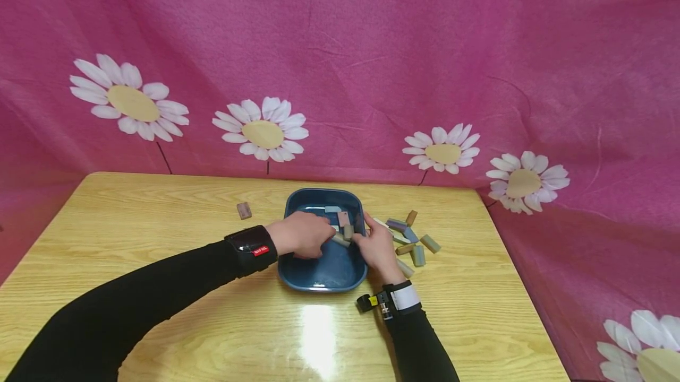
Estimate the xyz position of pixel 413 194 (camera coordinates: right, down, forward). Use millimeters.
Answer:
(209, 11, 715)

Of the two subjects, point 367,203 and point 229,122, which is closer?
point 229,122

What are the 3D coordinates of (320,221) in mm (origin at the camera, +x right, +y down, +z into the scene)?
(-26, 60, 471)

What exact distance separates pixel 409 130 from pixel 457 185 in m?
0.27

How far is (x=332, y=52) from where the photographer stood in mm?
421

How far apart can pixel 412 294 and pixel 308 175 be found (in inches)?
14.96

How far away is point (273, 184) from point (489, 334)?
577 millimetres

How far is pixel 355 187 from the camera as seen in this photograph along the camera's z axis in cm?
69.6

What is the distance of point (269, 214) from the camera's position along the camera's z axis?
61.6cm

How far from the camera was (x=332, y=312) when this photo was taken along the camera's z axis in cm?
49.5

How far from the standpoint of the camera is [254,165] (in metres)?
0.63

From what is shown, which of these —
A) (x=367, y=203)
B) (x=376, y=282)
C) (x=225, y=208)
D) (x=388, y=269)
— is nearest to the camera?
(x=388, y=269)

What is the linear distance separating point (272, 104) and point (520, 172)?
1.845ft

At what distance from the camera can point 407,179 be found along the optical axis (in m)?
0.72

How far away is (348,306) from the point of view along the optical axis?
504 mm

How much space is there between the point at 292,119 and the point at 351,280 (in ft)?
1.22

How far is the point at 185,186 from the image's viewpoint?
642mm

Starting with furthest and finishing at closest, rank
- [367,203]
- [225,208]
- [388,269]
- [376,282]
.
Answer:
[367,203] → [225,208] → [376,282] → [388,269]

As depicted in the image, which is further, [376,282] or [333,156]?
[333,156]

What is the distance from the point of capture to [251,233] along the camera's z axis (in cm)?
36.8

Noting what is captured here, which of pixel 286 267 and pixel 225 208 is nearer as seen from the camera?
pixel 286 267

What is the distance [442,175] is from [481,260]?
9.65 inches

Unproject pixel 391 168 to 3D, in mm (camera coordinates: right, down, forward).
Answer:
(141, -65, 675)
